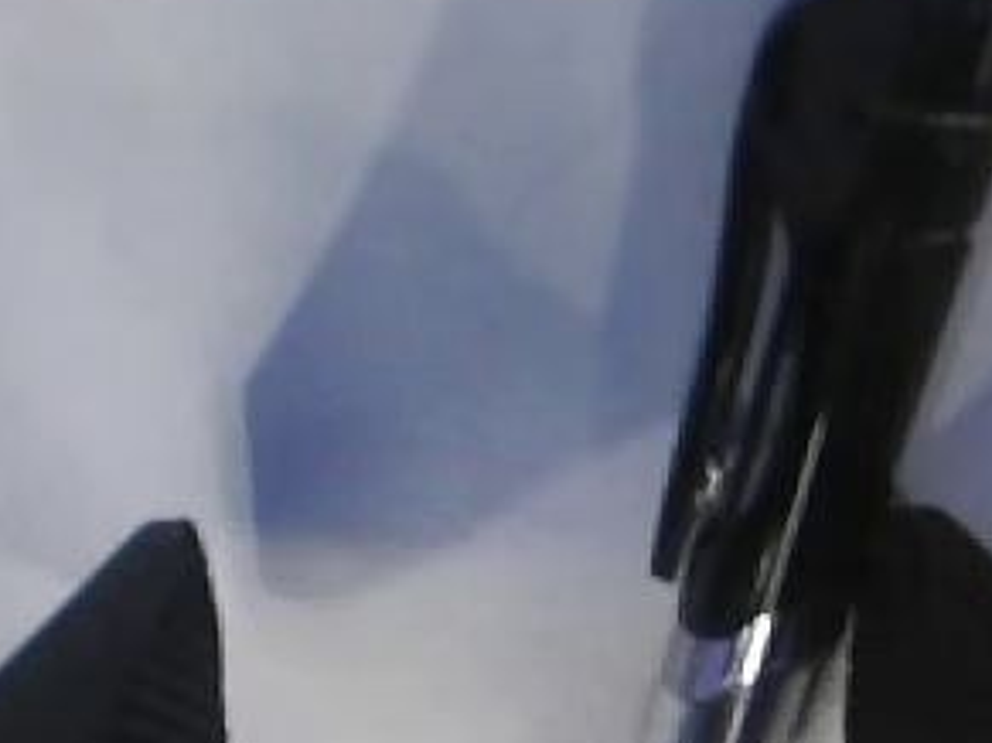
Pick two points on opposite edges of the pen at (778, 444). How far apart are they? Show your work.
Actual size ≈ 1.4 cm
Endpoints: (684, 414), (891, 482)
Size in pixels = √((891 − 684)² + (482 − 414)²) = 218 px
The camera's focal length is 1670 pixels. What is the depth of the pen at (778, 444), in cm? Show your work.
Distance = focal length × actual size ÷ size in pixels = 1670 × 1.4 ÷ 218 = 10.7 cm
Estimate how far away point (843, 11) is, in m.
0.099
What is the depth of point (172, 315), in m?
0.123
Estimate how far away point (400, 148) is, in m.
0.115
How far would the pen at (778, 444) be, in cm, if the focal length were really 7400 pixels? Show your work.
Distance = focal length × actual size ÷ size in pixels = 7400 × 1.4 ÷ 218 = 47.5 cm
